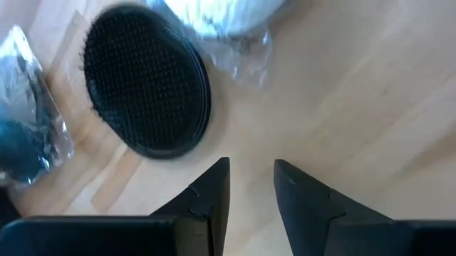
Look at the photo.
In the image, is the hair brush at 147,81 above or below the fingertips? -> Above.
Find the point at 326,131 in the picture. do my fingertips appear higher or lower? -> Lower.
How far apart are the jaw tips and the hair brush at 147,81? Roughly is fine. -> Approx. 3 in.
